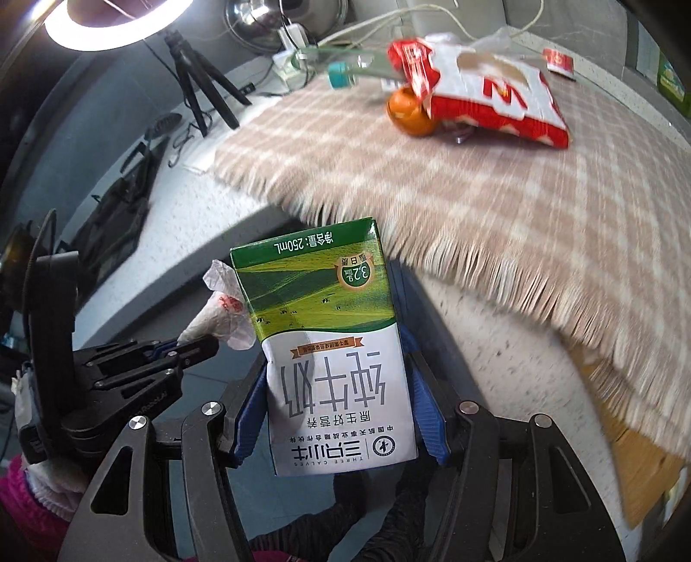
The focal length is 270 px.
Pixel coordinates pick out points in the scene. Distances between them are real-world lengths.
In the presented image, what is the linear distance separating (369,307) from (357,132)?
196 mm

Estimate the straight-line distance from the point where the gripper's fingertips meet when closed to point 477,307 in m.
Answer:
0.08

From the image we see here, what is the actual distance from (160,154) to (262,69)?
336mm

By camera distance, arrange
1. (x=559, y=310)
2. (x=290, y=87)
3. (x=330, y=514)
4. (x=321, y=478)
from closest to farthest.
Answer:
(x=559, y=310) < (x=290, y=87) < (x=330, y=514) < (x=321, y=478)

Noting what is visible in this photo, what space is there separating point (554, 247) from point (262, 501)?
1208 millimetres

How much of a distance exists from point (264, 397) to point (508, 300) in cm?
12.3

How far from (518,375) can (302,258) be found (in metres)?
0.13

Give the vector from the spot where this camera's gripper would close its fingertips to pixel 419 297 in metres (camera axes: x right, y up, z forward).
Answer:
(0.047, 0.031, 0.027)

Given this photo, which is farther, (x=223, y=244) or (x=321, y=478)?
(x=321, y=478)

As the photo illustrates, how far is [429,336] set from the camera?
149 mm

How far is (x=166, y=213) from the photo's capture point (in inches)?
11.36

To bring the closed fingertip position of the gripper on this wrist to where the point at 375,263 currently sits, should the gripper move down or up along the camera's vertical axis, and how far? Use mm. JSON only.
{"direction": "up", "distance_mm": 46}

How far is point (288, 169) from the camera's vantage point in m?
0.21

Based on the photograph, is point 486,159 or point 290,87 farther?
point 290,87

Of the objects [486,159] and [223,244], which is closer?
[486,159]

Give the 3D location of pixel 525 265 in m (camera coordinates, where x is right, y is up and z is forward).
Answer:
(0.093, 0.011, 0.111)

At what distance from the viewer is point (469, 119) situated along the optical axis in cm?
14.9

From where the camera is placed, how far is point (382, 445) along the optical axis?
0.312 ft

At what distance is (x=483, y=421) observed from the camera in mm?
65

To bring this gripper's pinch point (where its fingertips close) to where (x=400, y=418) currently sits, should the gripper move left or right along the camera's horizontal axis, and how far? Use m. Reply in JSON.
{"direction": "right", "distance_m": 0.023}

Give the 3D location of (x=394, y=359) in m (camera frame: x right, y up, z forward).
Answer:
(0.021, -0.028, 0.102)

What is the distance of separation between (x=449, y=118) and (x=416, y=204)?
0.07 meters

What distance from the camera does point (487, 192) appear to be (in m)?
0.15

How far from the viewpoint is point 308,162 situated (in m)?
0.21

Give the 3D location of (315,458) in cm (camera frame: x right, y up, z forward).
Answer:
(-1.1, -7.1, 9.4)

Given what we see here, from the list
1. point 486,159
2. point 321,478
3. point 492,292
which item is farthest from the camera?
point 321,478

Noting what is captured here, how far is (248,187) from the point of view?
9.22 inches
